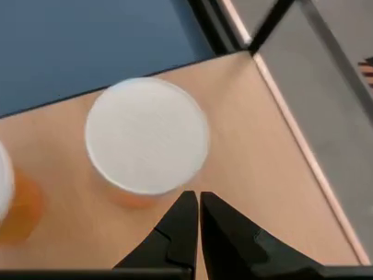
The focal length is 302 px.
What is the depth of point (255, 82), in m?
0.203
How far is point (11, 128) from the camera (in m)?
0.163
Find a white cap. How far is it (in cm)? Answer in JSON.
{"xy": [177, 180], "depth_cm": 10.5}
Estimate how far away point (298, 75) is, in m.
1.308
